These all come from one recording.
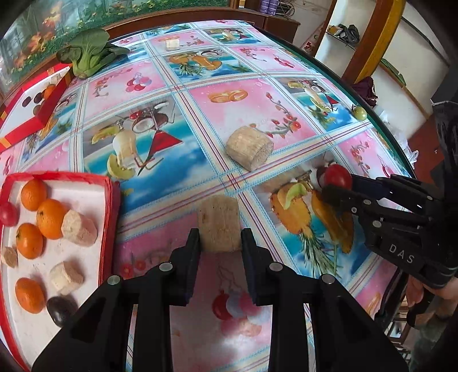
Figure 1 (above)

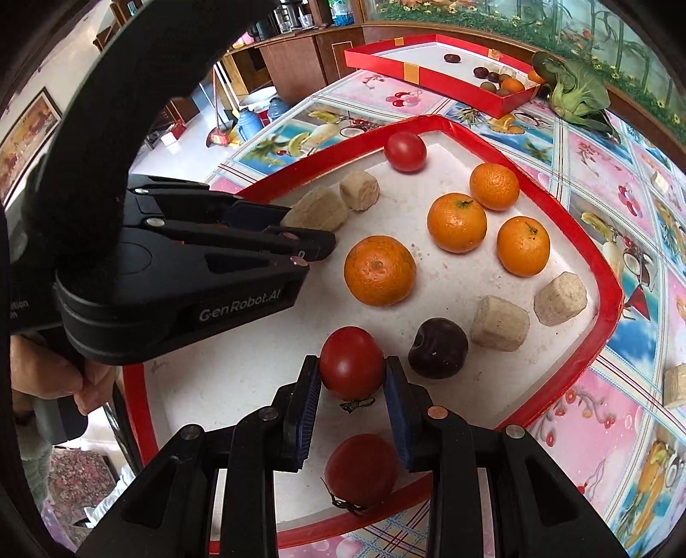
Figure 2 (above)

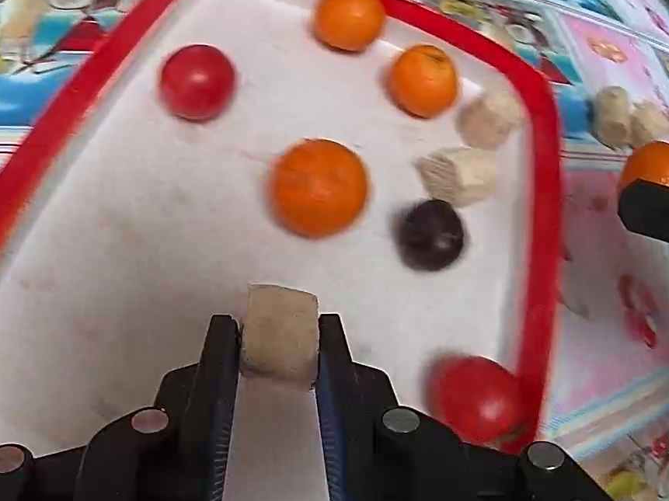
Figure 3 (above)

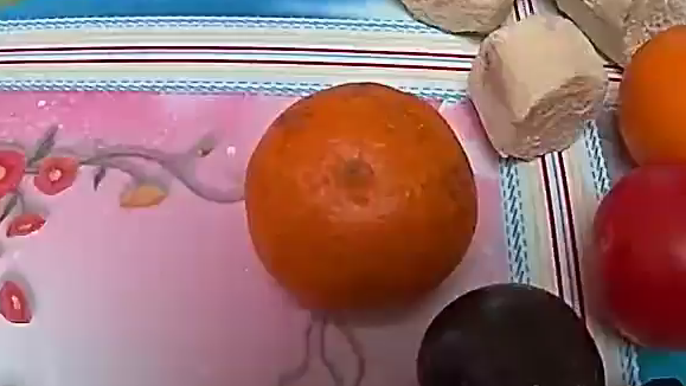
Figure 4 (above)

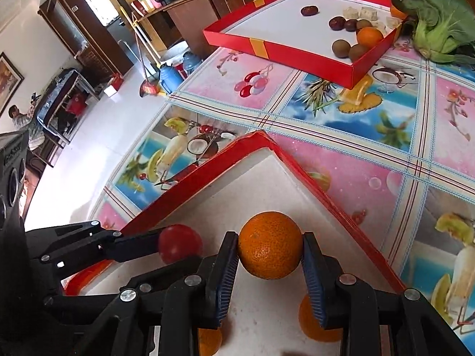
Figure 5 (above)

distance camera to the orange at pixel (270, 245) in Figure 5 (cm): 10.1
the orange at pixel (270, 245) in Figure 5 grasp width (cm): 3.2
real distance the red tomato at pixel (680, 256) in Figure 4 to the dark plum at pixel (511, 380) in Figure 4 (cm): 3.4
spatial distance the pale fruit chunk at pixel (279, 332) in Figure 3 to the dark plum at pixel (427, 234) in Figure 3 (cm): 8.6
